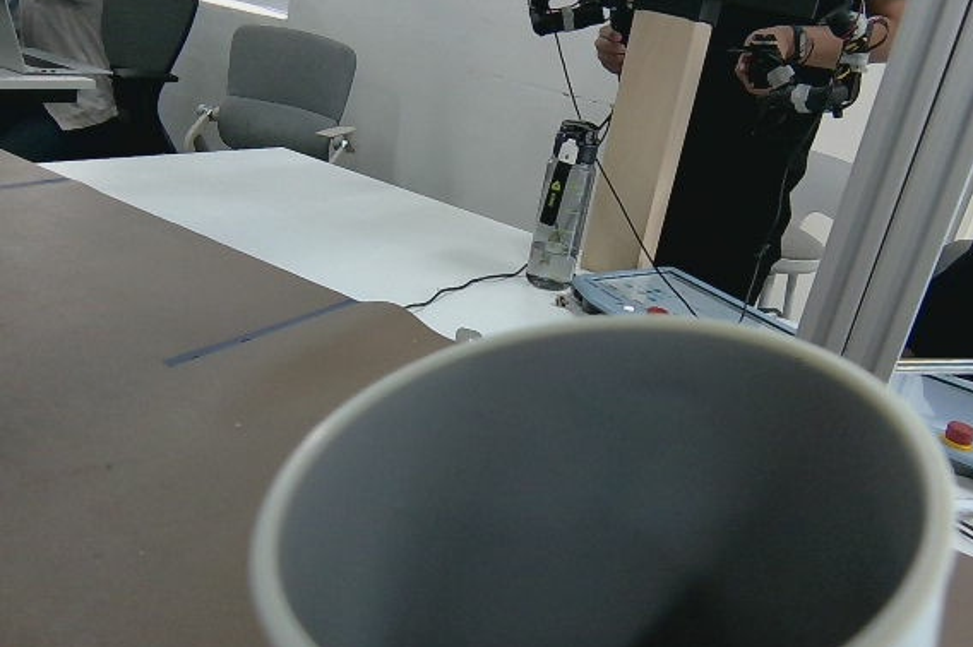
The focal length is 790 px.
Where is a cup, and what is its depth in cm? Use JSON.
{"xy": [610, 521], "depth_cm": 14.8}
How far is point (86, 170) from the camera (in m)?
1.233
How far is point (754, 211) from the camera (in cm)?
148.4
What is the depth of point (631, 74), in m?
1.162
